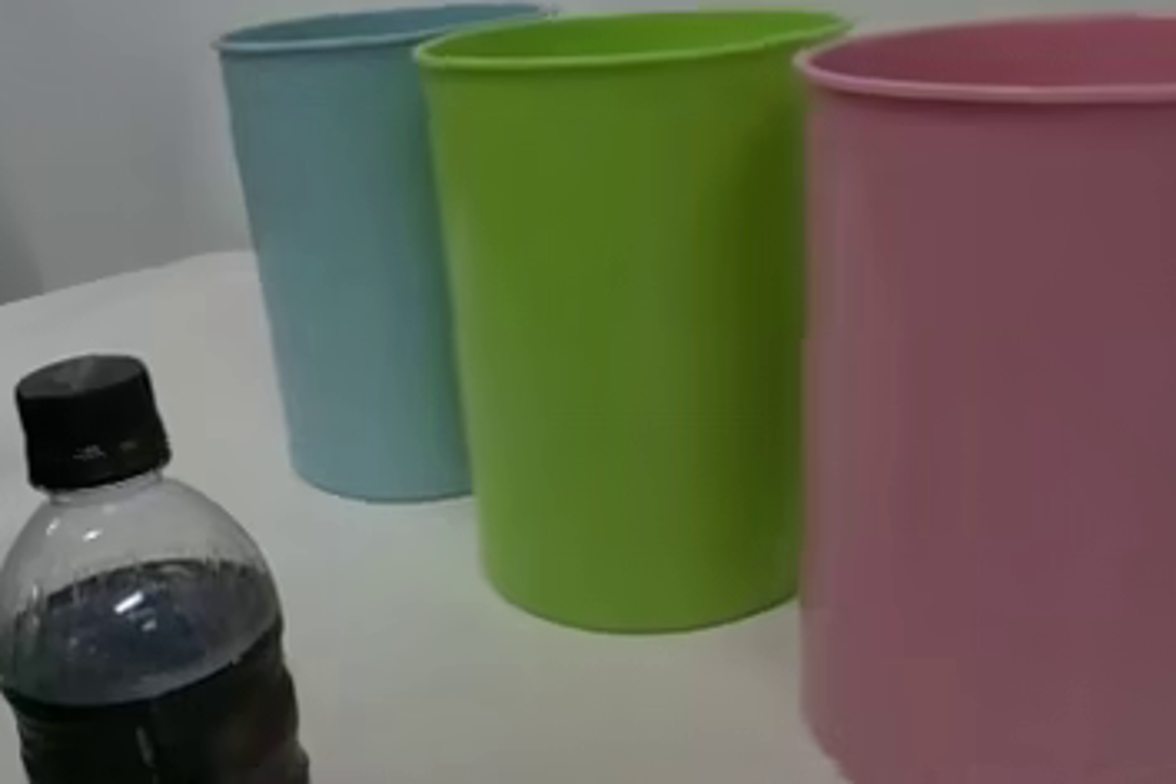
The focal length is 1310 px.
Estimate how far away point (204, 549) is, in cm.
30.2
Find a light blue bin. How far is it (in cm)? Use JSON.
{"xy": [363, 247], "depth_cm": 59.6}
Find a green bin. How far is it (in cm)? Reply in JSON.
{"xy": [639, 313], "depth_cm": 46.4}
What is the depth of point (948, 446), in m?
0.351
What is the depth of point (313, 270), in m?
0.611
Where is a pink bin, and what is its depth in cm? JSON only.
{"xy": [1054, 430], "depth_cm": 33.4}
